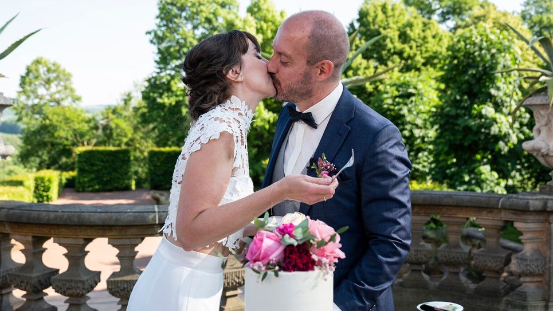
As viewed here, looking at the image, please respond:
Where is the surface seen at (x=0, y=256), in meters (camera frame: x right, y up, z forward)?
(-2.24, -0.82, 4.65)

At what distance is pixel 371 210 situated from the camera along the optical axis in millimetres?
2182

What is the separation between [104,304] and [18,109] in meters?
40.3

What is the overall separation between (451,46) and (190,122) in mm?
8540

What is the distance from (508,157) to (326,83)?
826 cm

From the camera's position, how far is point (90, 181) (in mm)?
29631

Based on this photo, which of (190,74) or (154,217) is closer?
(190,74)

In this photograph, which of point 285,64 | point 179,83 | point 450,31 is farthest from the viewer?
point 450,31

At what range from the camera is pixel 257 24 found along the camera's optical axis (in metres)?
25.7

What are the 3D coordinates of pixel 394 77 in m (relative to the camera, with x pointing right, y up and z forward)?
(3.89, 2.57, 18.97)

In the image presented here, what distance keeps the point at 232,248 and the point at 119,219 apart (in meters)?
2.09

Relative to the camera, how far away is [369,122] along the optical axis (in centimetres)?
231

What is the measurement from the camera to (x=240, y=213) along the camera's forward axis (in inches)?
79.3

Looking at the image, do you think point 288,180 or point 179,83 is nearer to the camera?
point 288,180

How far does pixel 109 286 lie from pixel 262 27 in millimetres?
22031

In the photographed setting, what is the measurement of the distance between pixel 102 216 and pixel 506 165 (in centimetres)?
753

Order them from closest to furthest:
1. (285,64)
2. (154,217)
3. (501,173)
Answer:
(285,64), (154,217), (501,173)

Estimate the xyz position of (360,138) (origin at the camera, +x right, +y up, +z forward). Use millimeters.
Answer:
(330, 68, 2273)

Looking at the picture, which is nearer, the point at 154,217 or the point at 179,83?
the point at 154,217

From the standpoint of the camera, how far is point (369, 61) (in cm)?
2472

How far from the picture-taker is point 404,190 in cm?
223

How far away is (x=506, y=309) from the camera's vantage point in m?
5.07

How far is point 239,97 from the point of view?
238cm
